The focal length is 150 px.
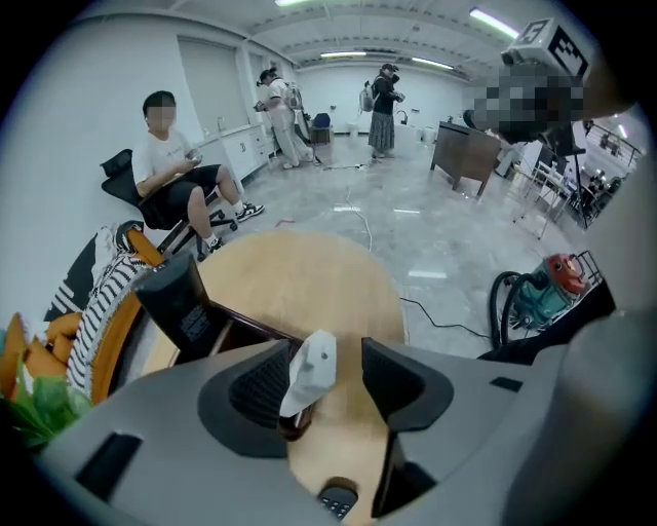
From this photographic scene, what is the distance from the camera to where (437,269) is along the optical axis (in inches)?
31.76

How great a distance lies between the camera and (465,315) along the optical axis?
615 mm

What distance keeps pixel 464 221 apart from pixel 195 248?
2.38 metres

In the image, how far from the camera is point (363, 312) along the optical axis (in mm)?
245

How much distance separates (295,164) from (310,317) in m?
2.59

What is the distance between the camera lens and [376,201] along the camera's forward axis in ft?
4.32

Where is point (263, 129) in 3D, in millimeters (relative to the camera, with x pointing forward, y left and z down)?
(1880, 985, -2117)

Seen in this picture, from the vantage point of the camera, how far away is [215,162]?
4.818 feet

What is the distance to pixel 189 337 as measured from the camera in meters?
0.10

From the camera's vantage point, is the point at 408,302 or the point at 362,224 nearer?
the point at 408,302

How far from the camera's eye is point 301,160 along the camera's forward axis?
2.40 metres

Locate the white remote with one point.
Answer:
(311, 372)

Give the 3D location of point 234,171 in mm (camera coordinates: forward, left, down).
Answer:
(1575, 1123, -1154)

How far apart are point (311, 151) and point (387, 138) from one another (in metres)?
1.27

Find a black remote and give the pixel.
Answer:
[339, 499]

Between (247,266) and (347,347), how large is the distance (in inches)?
10.51

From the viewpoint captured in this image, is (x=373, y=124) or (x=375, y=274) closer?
(x=375, y=274)

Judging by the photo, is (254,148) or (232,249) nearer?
(232,249)

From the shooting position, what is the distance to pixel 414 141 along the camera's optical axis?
93.75 inches
